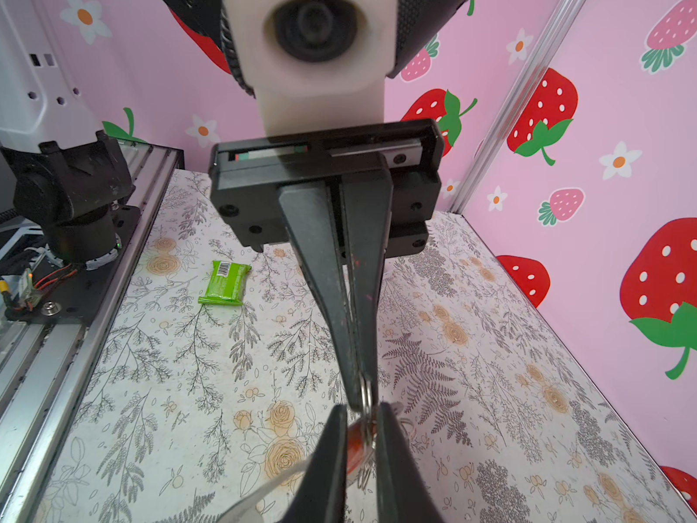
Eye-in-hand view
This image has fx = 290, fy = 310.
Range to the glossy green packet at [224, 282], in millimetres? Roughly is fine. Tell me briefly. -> Looks like 408 mm.
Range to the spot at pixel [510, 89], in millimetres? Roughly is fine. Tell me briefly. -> Looks like 683 mm.
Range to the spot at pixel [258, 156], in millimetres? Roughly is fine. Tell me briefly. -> Looks like 123 mm.
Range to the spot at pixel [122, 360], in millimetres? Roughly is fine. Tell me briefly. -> Looks like 320 mm.
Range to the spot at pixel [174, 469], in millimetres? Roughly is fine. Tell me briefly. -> Looks like 269 mm.
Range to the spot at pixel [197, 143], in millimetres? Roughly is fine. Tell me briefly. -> Looks like 630 mm.
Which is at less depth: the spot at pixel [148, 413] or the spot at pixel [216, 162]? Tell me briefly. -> Going with the spot at pixel [216, 162].
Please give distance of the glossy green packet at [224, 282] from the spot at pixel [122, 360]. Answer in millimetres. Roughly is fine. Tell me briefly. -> Roughly 132 mm in a straight line.
